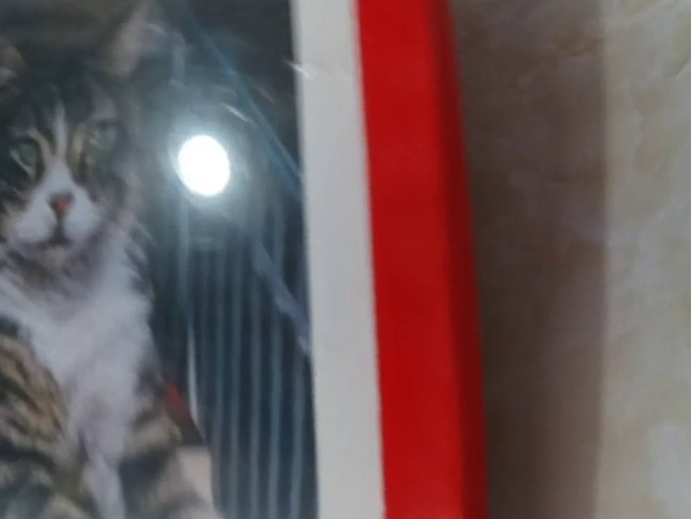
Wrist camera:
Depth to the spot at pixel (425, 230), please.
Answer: 16.7 cm.
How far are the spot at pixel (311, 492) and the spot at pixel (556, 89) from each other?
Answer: 13.4 cm.
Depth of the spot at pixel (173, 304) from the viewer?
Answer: 20.7 cm.
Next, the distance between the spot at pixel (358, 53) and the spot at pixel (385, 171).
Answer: 3.3 cm.
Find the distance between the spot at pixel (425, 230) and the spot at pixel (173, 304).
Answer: 8.2 cm.
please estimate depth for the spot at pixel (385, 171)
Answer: 17.4 cm.
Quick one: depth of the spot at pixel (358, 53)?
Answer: 18.2 cm.
